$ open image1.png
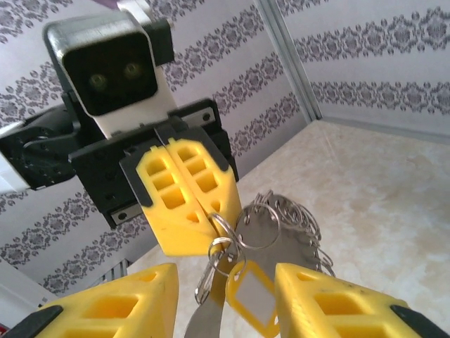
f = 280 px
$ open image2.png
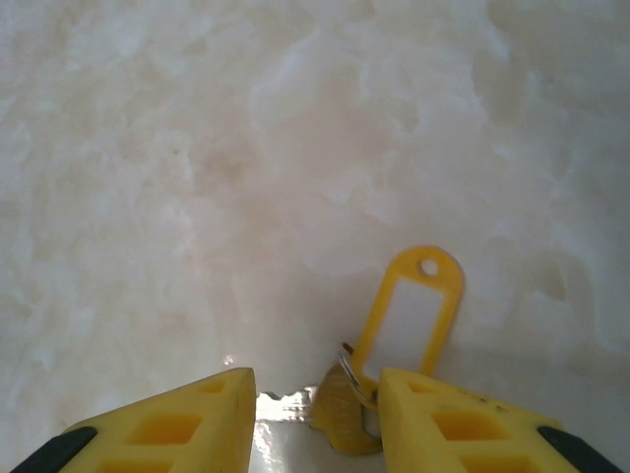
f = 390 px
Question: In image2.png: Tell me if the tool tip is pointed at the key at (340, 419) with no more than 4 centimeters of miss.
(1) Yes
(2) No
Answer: (1) Yes

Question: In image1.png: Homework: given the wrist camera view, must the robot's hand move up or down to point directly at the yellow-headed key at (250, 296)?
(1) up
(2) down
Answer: (2) down

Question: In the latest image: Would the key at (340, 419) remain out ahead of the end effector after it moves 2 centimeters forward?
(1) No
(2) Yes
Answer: (1) No

